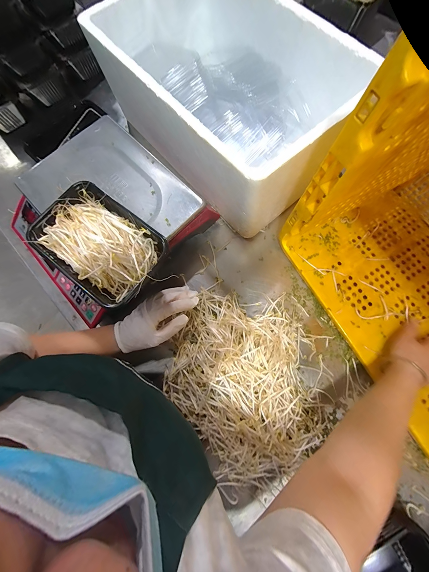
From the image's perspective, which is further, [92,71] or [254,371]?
[92,71]

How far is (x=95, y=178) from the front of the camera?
41.9 cm

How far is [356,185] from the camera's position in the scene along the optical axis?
11.19 inches

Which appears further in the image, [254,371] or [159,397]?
[254,371]

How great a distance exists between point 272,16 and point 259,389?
0.678 m

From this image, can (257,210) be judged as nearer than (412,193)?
Yes

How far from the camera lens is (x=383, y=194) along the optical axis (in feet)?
1.539

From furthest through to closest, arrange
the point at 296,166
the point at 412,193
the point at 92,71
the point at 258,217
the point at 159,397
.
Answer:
the point at 92,71
the point at 412,193
the point at 258,217
the point at 296,166
the point at 159,397

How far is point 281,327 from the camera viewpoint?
16.56 inches

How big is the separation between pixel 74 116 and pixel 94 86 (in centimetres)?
18.5

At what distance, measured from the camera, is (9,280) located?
5.036ft

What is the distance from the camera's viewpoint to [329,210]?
1.118 ft

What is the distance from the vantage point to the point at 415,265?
1.435 ft

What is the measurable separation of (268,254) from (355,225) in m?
0.195

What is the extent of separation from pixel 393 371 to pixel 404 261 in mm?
231

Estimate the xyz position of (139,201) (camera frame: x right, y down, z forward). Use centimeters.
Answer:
(-13.3, -15.5, 40.1)

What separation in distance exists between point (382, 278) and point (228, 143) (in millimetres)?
405

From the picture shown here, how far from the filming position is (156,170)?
0.408 metres

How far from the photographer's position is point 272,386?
39.7cm

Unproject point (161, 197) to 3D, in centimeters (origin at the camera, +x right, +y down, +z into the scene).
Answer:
(-9.4, -16.2, 39.7)

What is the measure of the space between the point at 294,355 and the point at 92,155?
535 millimetres

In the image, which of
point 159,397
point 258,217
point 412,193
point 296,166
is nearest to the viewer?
point 159,397

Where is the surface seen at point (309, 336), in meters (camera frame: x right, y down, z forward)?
(0.184, 0.095, 0.434)
